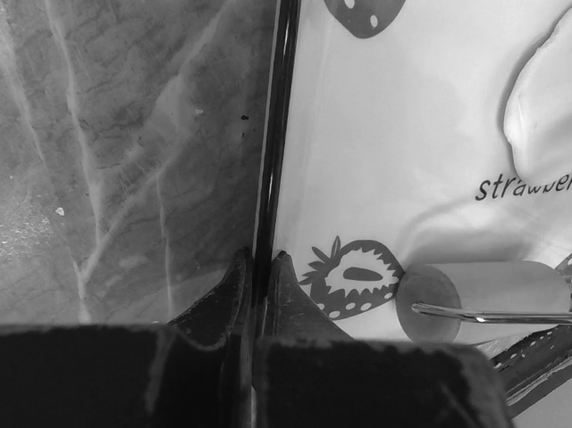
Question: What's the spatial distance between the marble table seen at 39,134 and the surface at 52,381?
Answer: Approx. 9.6 cm.

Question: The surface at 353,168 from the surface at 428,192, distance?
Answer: Approx. 4.6 cm.

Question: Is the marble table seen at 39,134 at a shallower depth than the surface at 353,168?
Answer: Yes.

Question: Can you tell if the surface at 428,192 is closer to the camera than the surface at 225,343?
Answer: No.

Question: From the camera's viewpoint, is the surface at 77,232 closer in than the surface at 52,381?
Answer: No.

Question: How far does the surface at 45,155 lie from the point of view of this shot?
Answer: Approx. 10.8 cm.

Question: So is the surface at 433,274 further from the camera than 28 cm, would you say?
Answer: No.

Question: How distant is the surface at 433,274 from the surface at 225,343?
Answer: Approx. 14.3 cm.

